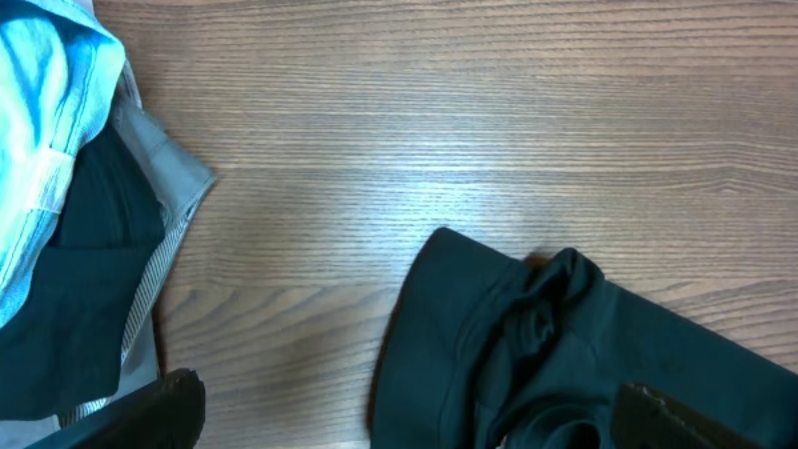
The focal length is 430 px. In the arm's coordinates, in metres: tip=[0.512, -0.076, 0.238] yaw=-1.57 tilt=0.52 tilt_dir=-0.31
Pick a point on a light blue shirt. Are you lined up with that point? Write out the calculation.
Light blue shirt: at (52, 53)
Where the gripper would land: (355, 294)
Error right in the picture ≈ -0.149 m
Error up in the picture ≈ 0.123 m
Picture right, in the arm's axes = (cos(yaw), sin(yaw)) = (cos(-1.57), sin(-1.57)) = (0.001, -1.000)
Picture up, in the arm's axes = (-sin(yaw), cos(yaw)) = (1.000, 0.001)
Move = error right · picture right + error up · picture up = -0.149 · (0.001, -1.000) + 0.123 · (1.000, 0.001) = (0.123, 0.149) m
Goal = tip + move = (0.512, -0.076) + (0.123, 0.149) = (0.635, 0.073) m
Length of the move = √(0.123² + 0.149²) = 0.193 m
Lined up (within 0.02 m)? 0.193 ≥ 0.02, so no
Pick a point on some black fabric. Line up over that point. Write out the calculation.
Black fabric: at (520, 341)
Where the gripper would land: (355, 294)
Error right in the picture ≈ 0.121 m
Error up in the picture ≈ -0.033 m
Picture right, in the arm's axes = (cos(yaw), sin(yaw)) = (cos(-1.57), sin(-1.57)) = (0.001, -1.000)
Picture up, in the arm's axes = (-sin(yaw), cos(yaw)) = (1.000, 0.001)
Move = error right · picture right + error up · picture up = 0.121 · (0.001, -1.000) + (-0.033) · (1.000, 0.001) = (-0.033, -0.121) m
Goal = tip + move = (0.512, -0.076) + (-0.033, -0.121) = (0.479, -0.197) m
Length of the move = √((-0.033)² + (-0.121)²) = 0.125 m
Lined up before the move (within 0.02 m)? 0.125 ≥ 0.02, so no
